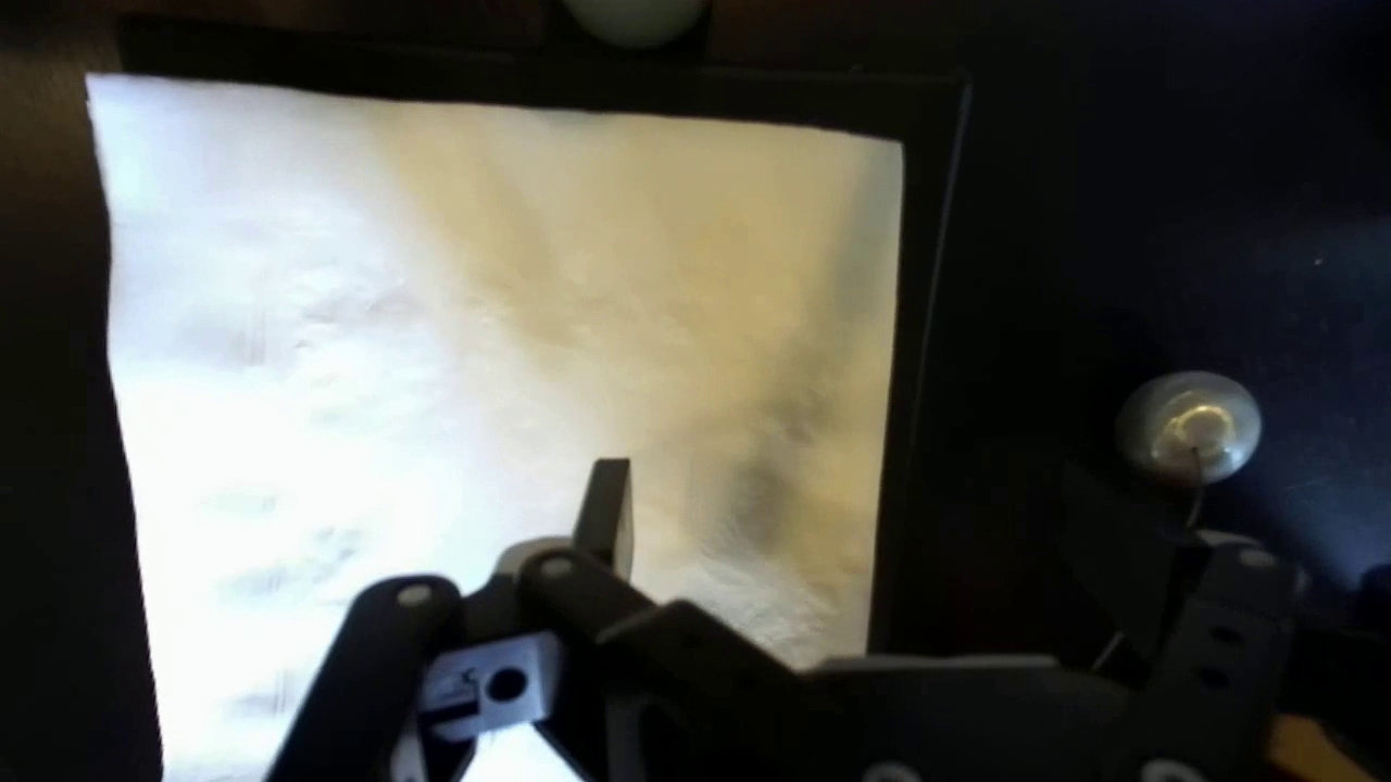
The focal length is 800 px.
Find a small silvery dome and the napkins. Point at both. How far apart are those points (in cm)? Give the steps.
Small silvery dome: at (1190, 428), depth ≈ 25.2 cm
Napkins: at (488, 273), depth ≈ 17.1 cm
Offset in the image plane ≈ 20.4 cm
Depth offset = 25.2 − 17.1 = 8.1 cm
Distance = √(offset in the image plane² + depth offset²) = √(20.4² + 8.1²) = 21.9 cm
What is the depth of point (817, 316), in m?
0.17
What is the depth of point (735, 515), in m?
0.18
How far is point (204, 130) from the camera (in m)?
0.16
